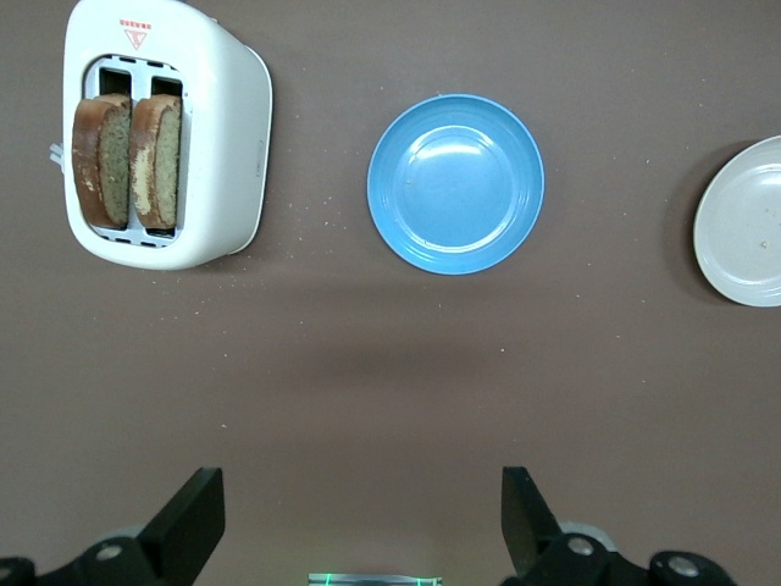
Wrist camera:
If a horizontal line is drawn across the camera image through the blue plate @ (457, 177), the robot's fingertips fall below it.
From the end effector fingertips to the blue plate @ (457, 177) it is 43.7 centimeters.
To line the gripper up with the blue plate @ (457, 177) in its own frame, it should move 8.1 centimeters right and 16.7 centimeters up.
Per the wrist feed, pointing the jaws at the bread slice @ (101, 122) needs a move up.
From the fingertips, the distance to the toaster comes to 38.2 centimeters.
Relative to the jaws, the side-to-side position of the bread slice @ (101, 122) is 20.9 centimeters left.
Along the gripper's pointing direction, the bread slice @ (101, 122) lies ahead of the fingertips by 20.2 centimeters.
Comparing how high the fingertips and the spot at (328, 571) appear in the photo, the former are higher.
